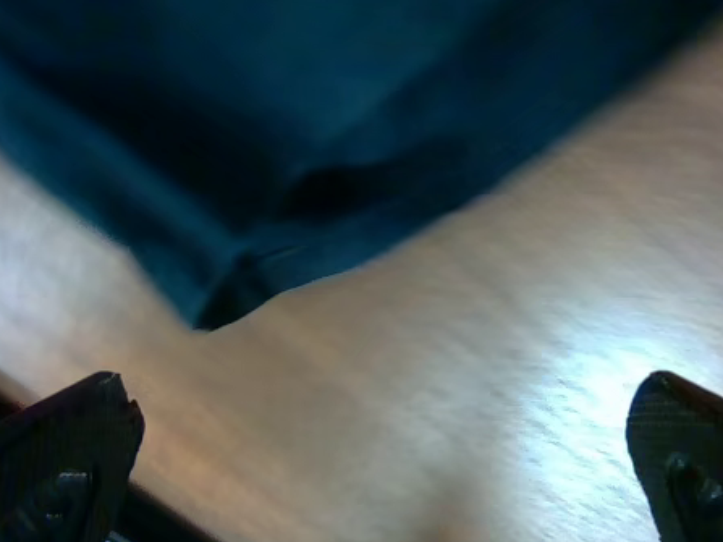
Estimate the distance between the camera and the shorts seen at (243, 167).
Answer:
6.3in.
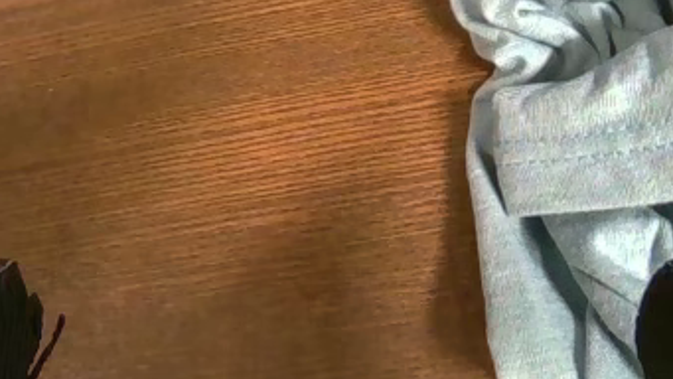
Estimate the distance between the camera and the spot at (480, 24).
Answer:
7.5in.
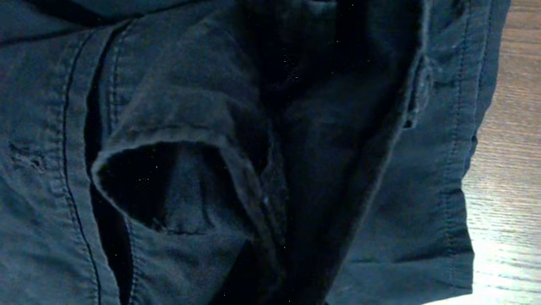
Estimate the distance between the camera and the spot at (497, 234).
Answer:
7.7in.
